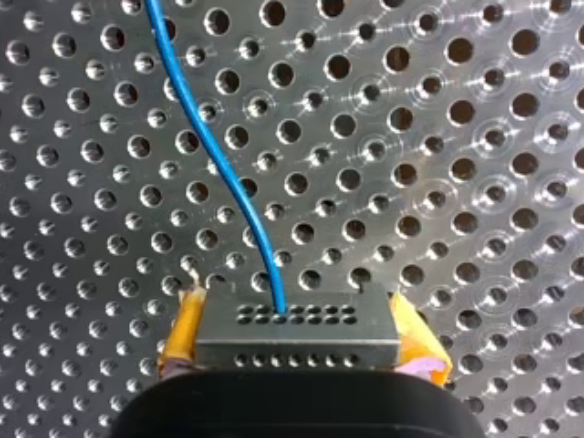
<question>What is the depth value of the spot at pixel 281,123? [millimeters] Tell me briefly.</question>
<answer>Around 202 mm.</answer>
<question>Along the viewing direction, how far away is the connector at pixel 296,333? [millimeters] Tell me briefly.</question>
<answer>Around 110 mm.</answer>
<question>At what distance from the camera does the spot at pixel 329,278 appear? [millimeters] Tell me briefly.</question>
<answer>Around 219 mm.</answer>
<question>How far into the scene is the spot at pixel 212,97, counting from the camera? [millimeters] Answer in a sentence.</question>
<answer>It's roughly 203 mm from the lens.</answer>
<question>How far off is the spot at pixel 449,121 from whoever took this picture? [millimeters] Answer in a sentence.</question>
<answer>I'd estimate 191 mm.</answer>
